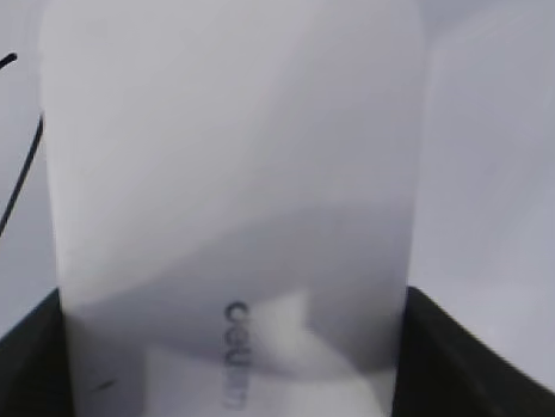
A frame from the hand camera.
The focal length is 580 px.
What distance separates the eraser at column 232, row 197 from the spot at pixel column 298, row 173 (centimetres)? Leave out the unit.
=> 1.2
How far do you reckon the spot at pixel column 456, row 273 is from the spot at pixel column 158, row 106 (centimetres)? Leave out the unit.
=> 19.4
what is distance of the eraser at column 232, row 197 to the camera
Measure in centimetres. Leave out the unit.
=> 9.6
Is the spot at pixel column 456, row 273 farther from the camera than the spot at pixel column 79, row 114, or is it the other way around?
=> spot at pixel column 456, row 273
